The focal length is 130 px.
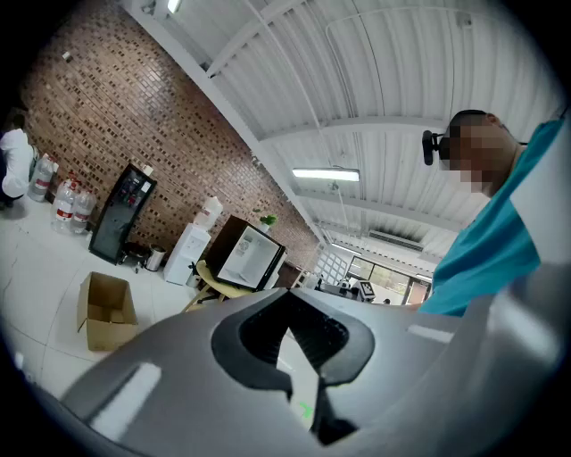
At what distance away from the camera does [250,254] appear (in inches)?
44.16

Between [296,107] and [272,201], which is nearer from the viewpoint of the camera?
[296,107]

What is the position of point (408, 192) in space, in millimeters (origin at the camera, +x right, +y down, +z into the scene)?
(2233, -605, 1916)

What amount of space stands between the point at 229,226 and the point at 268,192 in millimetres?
2166

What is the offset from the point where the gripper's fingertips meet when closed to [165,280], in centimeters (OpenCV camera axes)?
(-131.2, 54.8, 100.1)

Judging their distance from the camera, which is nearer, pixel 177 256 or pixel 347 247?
pixel 177 256

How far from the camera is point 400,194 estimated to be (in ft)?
6.775

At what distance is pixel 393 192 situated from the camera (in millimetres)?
2116

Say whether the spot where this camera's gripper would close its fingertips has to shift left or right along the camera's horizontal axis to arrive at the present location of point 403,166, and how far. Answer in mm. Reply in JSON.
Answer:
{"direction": "right", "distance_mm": 1830}

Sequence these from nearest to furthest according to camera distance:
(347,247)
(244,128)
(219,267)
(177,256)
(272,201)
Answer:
(219,267) < (177,256) < (244,128) < (272,201) < (347,247)

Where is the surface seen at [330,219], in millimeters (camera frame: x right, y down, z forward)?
(1396, -199, 4058)

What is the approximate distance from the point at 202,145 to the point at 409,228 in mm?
4545

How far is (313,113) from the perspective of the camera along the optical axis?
153.4cm

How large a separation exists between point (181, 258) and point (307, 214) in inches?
144.94

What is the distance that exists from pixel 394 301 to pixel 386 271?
1083 mm

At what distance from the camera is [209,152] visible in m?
1.891

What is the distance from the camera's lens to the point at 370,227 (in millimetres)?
3371

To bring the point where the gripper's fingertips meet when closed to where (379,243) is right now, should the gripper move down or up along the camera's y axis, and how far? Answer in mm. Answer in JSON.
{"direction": "down", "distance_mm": 468}

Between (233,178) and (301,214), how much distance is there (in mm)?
2386

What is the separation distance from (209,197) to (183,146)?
913 millimetres

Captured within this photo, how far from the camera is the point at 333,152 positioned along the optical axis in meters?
2.131

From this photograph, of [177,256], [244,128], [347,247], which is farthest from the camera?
[347,247]

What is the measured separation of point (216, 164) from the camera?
2049mm

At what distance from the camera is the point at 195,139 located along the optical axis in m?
1.662

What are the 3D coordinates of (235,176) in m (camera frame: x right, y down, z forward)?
(-0.959, -0.935, 2.381)

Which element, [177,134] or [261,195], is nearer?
[177,134]

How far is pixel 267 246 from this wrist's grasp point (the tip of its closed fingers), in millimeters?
1082
